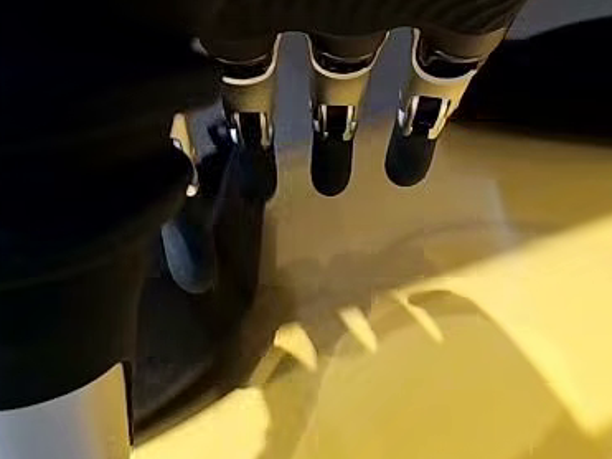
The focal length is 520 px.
what depth is point 230,418 at
(A) 3.9 inches (B) 6.6 inches
(B)
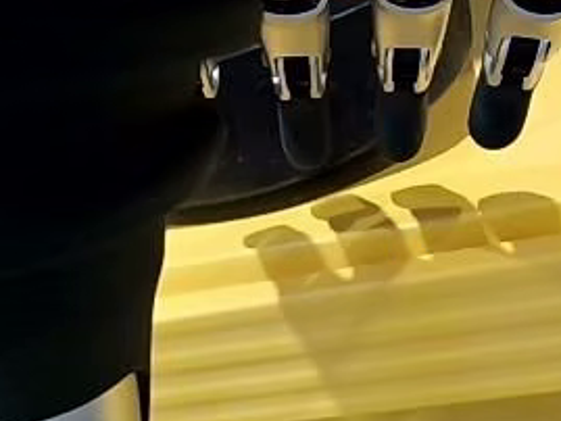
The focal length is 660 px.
what depth is point 397,313 at
(A) 6.0 inches (B) 10.0 inches (C) 3.6 inches (D) 2.2 inches
(A)
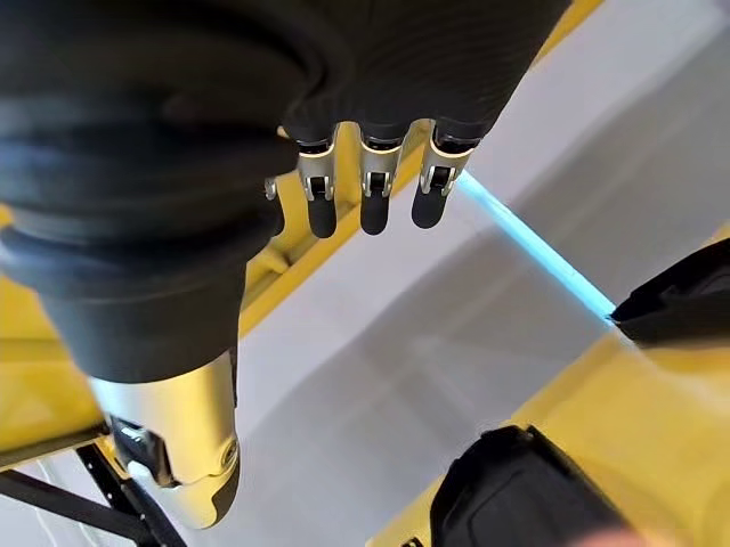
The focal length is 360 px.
what depth is point 390,405 at
(A) 40.7 inches (B) 26.8 inches
(B)
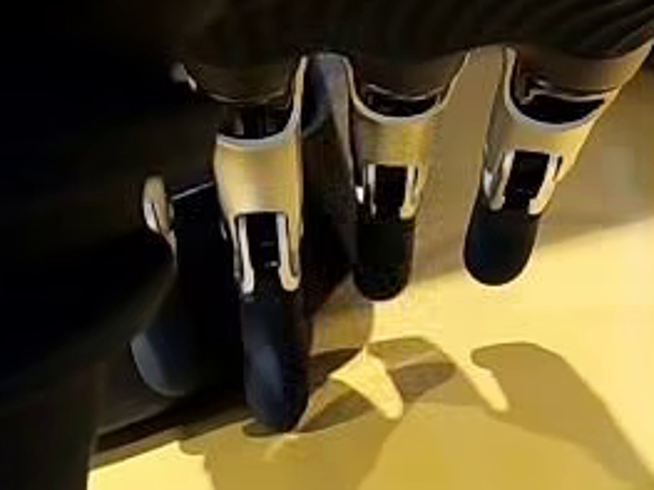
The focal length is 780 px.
what depth is point 578,473 at
(A) 5.5 inches (B) 3.5 inches
(A)
